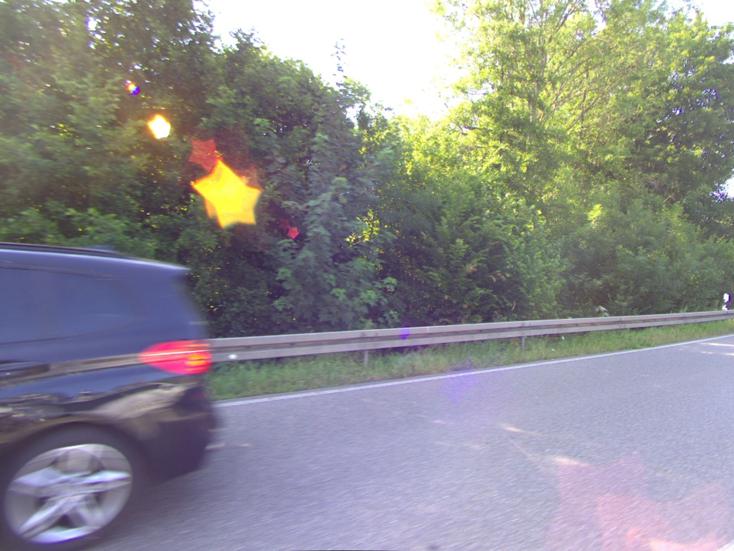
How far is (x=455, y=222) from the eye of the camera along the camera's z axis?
38.9 ft

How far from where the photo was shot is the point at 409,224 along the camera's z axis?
1108 centimetres

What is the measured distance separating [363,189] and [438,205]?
4.44 meters

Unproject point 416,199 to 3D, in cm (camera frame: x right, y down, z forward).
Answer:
(121, -179, 1119)

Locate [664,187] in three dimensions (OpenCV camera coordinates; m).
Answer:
(19.82, -5.67, 31.12)

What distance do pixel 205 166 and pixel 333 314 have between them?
3.58 m

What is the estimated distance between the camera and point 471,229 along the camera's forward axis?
38.2 feet

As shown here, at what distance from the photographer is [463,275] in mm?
12137

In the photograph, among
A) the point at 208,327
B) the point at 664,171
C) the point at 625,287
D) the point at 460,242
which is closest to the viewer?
the point at 208,327

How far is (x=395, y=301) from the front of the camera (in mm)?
10904

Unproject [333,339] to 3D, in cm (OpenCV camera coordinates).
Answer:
(-53, 95, 695)

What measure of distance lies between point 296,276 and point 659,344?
8679mm

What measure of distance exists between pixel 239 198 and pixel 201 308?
19.9ft

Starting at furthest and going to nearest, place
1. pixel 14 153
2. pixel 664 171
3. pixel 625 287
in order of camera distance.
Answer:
pixel 664 171
pixel 625 287
pixel 14 153

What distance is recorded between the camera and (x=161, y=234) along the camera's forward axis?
855cm

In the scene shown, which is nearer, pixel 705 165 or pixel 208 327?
pixel 208 327

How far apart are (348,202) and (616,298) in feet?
36.2

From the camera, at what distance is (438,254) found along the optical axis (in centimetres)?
1111

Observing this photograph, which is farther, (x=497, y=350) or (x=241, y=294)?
(x=497, y=350)

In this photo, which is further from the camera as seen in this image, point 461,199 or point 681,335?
point 681,335

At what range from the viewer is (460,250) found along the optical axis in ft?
33.4

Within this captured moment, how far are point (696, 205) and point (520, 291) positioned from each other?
2744cm

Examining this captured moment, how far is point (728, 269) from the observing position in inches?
997
